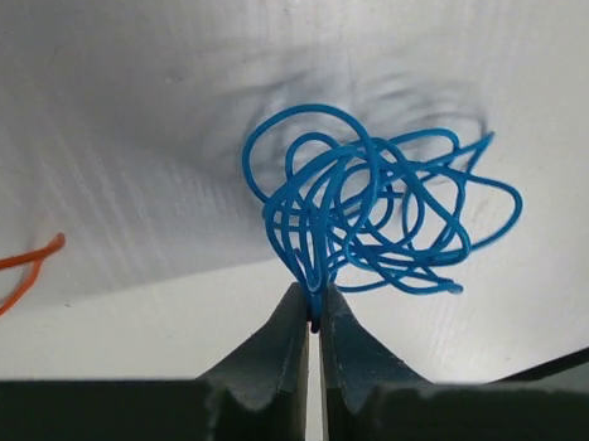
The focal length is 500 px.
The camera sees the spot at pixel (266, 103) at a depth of 11.4 cm.
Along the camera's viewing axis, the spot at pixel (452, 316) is 24.0 cm out.
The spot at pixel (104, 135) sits 10.8 cm from the camera.
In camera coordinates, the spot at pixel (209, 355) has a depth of 19.6 cm.
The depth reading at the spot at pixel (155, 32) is 9.5 cm.
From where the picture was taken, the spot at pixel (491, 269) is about 21.3 cm away.
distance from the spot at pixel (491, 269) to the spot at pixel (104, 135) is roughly 17.0 cm
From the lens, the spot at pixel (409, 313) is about 22.2 cm away.
